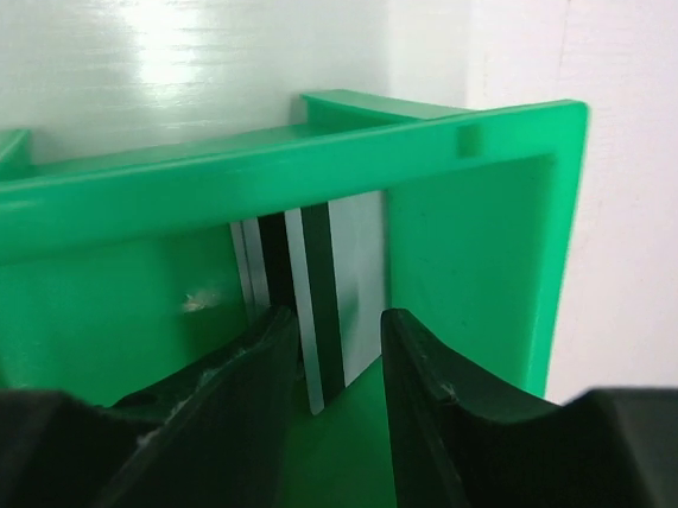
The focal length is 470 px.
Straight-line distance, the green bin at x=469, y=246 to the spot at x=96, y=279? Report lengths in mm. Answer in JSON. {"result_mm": 114}
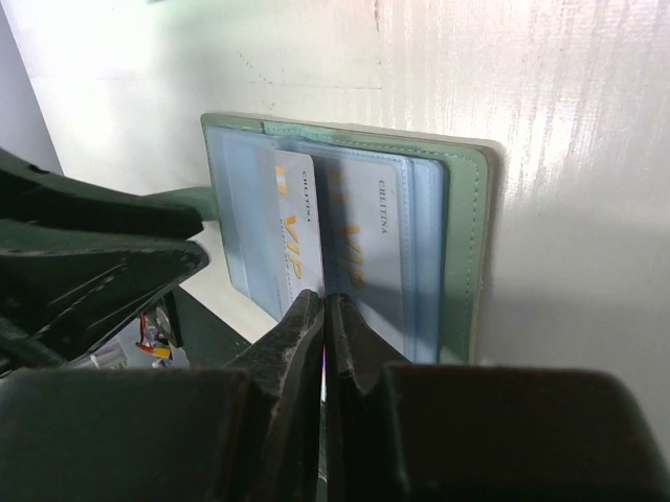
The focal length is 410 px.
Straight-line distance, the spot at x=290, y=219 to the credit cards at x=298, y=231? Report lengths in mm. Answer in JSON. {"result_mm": 7}
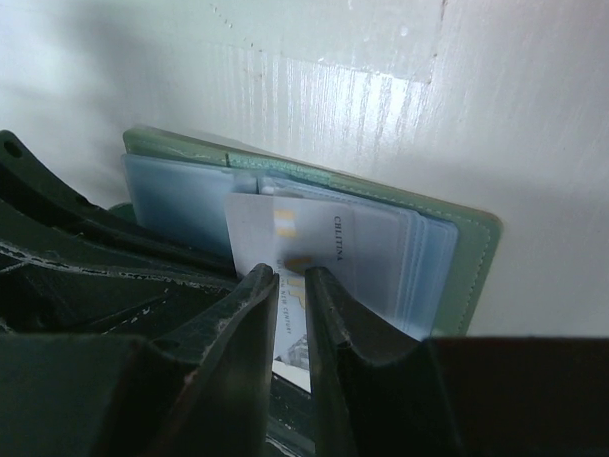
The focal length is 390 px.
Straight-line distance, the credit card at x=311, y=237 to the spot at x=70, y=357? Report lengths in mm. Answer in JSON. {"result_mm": 117}
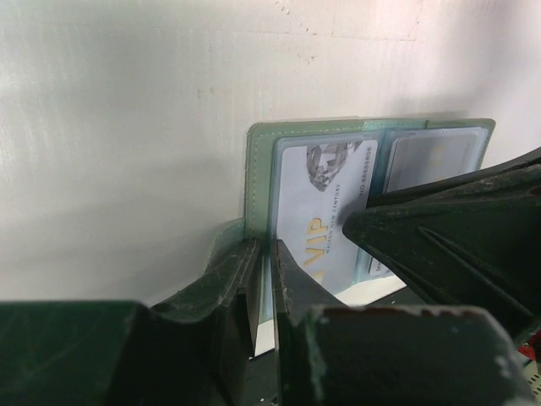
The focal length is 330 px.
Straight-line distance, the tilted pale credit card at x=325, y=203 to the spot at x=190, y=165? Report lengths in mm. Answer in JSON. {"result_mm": 67}
